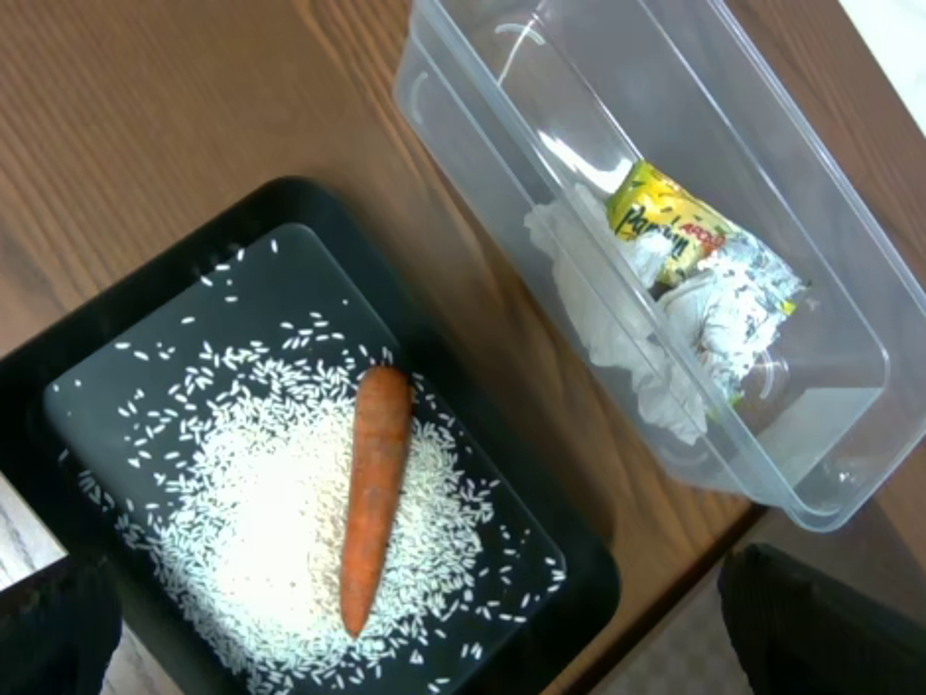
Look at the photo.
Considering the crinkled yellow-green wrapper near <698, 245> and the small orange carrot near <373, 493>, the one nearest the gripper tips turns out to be the small orange carrot.
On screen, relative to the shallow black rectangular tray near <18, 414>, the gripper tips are lower.
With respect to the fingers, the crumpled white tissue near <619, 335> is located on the right.
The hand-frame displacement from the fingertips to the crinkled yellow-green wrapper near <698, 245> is 155 mm to the right, 27 mm down and 271 mm forward.
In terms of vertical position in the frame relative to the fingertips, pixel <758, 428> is further up.
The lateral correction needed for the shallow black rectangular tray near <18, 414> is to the left.
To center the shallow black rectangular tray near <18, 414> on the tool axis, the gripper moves 181 mm to the left and 80 mm down.
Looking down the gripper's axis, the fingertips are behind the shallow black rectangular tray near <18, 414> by 178 mm.
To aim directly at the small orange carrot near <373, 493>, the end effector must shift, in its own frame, down.
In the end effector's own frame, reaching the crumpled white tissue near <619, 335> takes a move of 100 mm to the right, 57 mm down and 216 mm forward.
